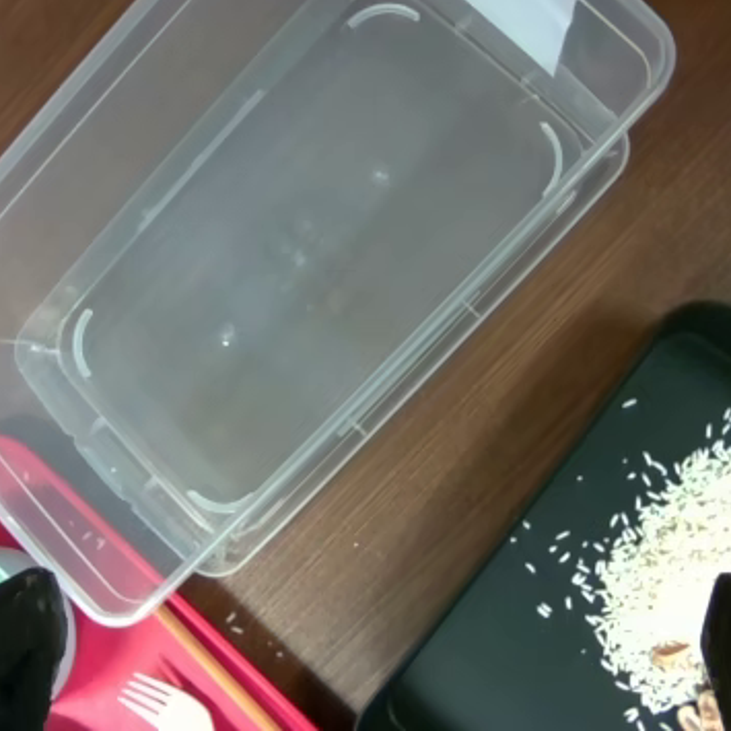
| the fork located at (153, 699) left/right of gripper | left |
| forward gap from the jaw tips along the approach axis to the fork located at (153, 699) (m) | 0.178 |
